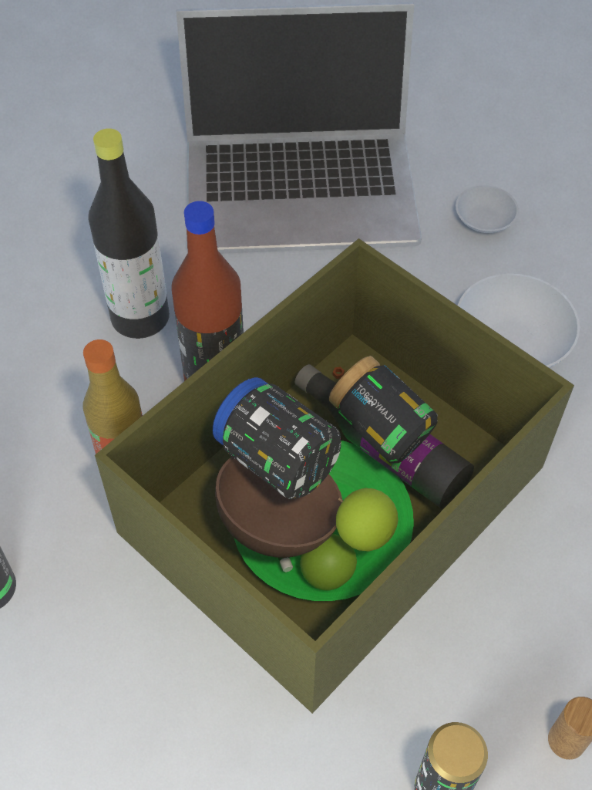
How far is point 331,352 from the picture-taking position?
135.5 cm

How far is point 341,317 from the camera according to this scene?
1315 mm

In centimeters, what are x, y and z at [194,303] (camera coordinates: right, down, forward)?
(-10.9, -9.8, 115.3)

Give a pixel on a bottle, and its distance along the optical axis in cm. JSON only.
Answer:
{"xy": [126, 244], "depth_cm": 122.7}

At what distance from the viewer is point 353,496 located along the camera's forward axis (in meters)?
1.080

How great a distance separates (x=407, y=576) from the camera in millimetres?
1061

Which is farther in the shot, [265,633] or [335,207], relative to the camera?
[335,207]

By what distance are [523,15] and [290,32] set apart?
0.492 metres

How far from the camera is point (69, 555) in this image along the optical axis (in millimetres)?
1200

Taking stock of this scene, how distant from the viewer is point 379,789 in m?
1.060

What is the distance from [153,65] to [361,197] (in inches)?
16.85

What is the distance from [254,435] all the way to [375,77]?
0.667m

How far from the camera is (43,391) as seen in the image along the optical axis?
1.324 meters

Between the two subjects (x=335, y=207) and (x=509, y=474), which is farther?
(x=335, y=207)

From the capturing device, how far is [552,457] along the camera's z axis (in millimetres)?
1275

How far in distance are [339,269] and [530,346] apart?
0.291 m

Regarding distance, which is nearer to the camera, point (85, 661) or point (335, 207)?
point (85, 661)

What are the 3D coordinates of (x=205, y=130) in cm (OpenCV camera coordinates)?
(-13.0, -37.9, 154.7)
